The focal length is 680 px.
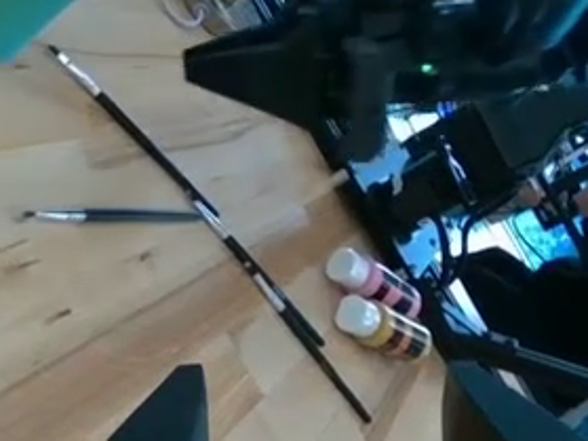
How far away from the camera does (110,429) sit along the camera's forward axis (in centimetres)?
28.4

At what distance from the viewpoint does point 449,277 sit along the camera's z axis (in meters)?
0.69

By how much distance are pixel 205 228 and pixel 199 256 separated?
0.083ft

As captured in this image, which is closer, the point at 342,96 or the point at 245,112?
the point at 342,96

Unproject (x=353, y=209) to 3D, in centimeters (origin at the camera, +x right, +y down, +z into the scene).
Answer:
(5.4, -0.9, 65.1)

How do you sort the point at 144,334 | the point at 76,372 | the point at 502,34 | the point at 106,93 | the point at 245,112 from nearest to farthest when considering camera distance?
1. the point at 76,372
2. the point at 144,334
3. the point at 502,34
4. the point at 106,93
5. the point at 245,112

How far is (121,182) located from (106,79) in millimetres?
79

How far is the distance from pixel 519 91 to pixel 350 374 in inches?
8.54

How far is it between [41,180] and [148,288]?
0.249ft

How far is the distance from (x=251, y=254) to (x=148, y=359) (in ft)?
0.48

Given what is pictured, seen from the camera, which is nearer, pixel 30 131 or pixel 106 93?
pixel 30 131

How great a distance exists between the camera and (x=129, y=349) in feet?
1.04

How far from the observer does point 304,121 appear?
39.6cm

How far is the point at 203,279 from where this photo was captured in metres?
0.40

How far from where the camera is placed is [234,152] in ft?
1.67

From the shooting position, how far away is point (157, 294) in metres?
0.35

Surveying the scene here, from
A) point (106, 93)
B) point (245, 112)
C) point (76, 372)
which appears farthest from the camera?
point (245, 112)

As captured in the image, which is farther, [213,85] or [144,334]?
[213,85]

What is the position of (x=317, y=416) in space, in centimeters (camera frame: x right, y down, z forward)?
(1.4, 12.4, 42.4)

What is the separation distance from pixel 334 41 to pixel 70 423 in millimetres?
236

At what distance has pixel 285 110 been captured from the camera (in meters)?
0.39

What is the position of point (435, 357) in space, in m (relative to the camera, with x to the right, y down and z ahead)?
(0.132, 0.130, 0.642)

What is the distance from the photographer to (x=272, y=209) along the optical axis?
51.6 centimetres
